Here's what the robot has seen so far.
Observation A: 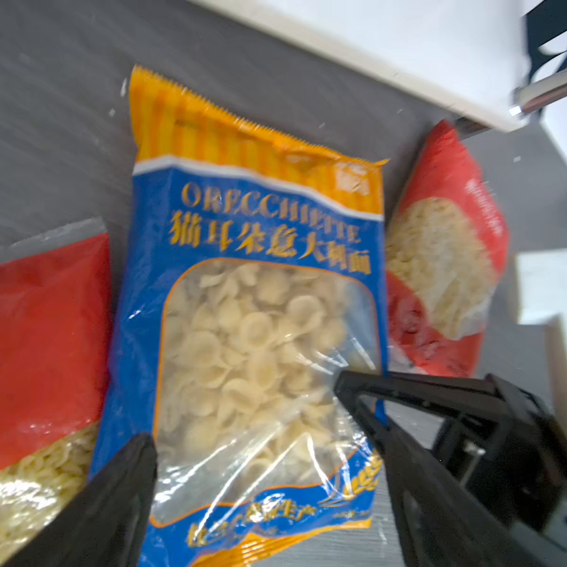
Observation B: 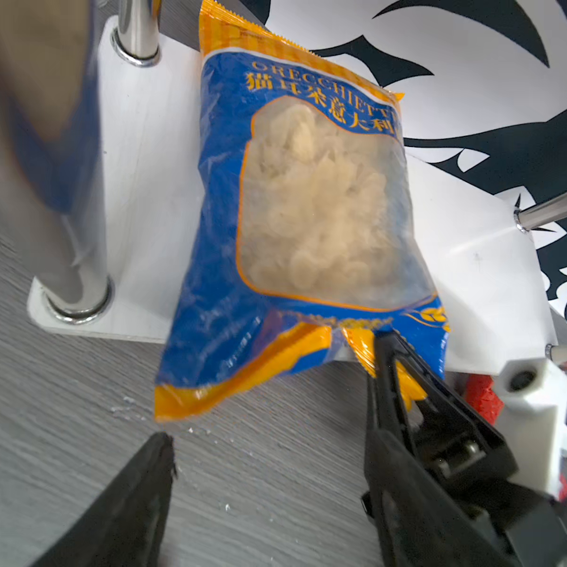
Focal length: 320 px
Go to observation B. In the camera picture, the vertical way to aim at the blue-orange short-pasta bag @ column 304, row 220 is up.
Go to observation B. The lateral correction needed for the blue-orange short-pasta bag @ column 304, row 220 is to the right.
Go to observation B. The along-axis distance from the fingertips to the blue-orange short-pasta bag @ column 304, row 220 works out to 0.115 m.
